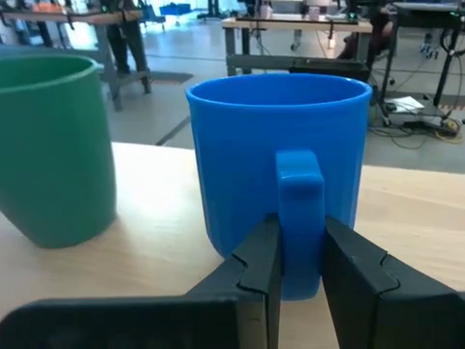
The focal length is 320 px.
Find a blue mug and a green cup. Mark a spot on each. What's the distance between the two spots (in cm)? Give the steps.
Blue mug: at (279, 122), depth ≈ 10.8 cm
Green cup: at (40, 146), depth ≈ 15.9 cm
Gap across the image ≈ 12.1 cm
Depth gap = 15.9 - 10.8 = 5.1 cm
Straight-line distance = √(gap across the image² + depth gap²) = √(12.1² + 5.1²) = 13.1 cm
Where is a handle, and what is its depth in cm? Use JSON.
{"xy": [298, 173], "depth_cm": 9.1}
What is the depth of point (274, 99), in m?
0.178
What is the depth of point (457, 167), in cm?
218.6
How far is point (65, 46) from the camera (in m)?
3.293
